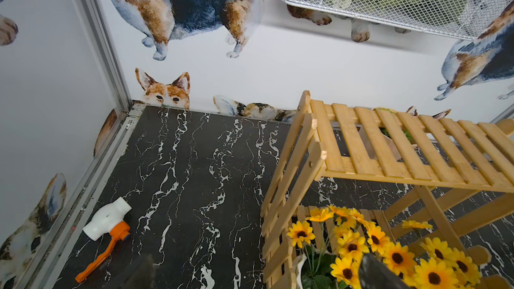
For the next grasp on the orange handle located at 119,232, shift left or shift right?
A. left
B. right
A. left
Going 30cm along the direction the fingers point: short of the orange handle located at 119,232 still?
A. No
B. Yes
A. No
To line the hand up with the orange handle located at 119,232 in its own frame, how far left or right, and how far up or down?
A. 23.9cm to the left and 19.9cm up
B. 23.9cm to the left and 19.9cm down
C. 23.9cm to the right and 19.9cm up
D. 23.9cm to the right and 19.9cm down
B. 23.9cm to the left and 19.9cm down
